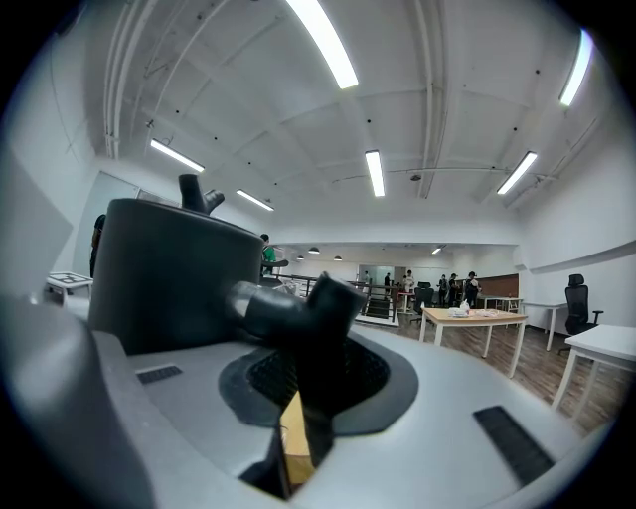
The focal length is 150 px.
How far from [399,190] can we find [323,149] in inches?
91.59

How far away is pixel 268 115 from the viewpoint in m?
2.243

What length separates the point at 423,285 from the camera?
134.02 inches

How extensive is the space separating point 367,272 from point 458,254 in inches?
136.72

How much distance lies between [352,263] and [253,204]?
4293 mm

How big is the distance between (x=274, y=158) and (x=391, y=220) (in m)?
3.534

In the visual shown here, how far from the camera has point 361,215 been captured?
4319mm

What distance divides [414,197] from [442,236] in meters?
1.296

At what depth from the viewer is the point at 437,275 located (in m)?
4.503

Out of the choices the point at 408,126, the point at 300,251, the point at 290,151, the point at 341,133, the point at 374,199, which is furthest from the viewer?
the point at 300,251

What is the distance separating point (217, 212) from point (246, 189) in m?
1.329

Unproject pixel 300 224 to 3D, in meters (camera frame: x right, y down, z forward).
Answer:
(-0.670, -0.954, 5.301)

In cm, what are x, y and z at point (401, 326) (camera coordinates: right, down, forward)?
(204.0, 187.4, 321.3)

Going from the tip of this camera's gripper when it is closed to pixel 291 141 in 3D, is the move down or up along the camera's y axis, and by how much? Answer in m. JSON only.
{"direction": "up", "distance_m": 2.479}

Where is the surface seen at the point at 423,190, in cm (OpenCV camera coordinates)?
(271.5, -157.1, 329.7)

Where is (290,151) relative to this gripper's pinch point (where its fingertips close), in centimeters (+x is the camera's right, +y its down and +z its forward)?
(-67.3, -240.9, 305.5)

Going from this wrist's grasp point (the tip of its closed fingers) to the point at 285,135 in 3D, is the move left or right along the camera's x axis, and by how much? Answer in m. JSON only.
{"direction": "left", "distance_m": 0.716}

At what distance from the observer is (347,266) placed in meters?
5.331

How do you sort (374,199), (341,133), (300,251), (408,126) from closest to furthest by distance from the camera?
(408,126) → (341,133) → (374,199) → (300,251)

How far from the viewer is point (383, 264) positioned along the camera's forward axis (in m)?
5.213

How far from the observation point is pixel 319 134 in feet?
8.770

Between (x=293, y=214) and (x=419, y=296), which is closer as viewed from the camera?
(x=419, y=296)

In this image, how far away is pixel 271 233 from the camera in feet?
19.462

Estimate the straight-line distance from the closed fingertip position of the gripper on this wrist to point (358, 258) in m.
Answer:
5.292

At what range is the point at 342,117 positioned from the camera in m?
2.208

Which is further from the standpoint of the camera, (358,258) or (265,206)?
(358,258)

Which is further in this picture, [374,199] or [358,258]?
[358,258]
